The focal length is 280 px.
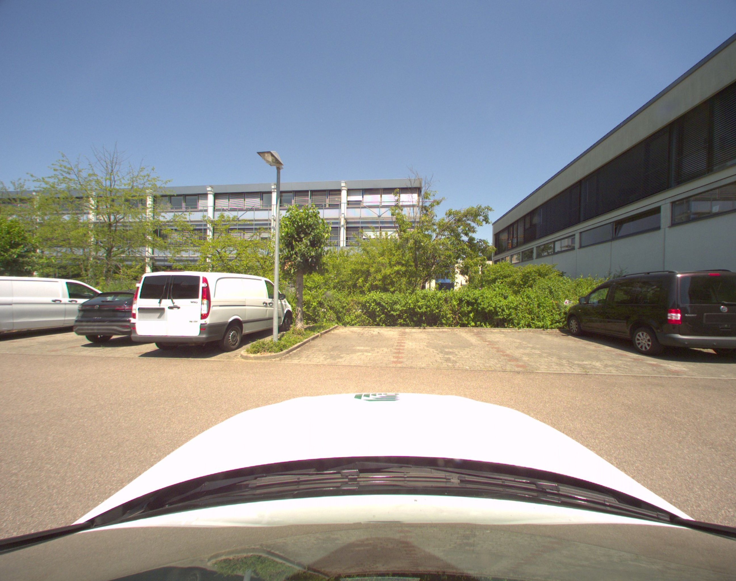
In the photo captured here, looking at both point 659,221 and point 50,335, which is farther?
point 659,221

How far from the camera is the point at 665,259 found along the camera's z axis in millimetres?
10957

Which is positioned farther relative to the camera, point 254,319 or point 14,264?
point 14,264

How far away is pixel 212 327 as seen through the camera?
5.88 m

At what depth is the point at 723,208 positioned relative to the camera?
9.54m

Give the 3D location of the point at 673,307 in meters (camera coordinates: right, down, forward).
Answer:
(6.09, 0.36, 5.59)

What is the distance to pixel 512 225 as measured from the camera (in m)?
28.2

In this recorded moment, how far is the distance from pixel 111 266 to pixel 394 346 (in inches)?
710

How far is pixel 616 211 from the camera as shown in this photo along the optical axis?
13.6 metres

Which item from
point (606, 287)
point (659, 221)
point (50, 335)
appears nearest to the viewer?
point (606, 287)

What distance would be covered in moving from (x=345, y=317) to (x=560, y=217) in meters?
17.3

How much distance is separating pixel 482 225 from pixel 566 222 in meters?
9.74

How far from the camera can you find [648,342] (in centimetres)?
611

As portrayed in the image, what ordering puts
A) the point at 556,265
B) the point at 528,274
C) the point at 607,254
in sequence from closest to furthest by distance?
the point at 607,254 → the point at 528,274 → the point at 556,265

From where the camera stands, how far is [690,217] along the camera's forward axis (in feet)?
34.7

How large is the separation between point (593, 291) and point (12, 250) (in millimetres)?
19118

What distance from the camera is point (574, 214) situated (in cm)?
1752

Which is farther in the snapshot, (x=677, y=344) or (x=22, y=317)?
(x=22, y=317)

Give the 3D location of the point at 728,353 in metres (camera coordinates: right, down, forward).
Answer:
(7.58, 1.37, 5.88)

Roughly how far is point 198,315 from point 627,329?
9947mm

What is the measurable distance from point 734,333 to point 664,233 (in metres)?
7.95

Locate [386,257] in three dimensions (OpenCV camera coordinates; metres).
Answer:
(0.55, -1.29, 11.33)

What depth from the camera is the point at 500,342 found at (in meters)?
7.47
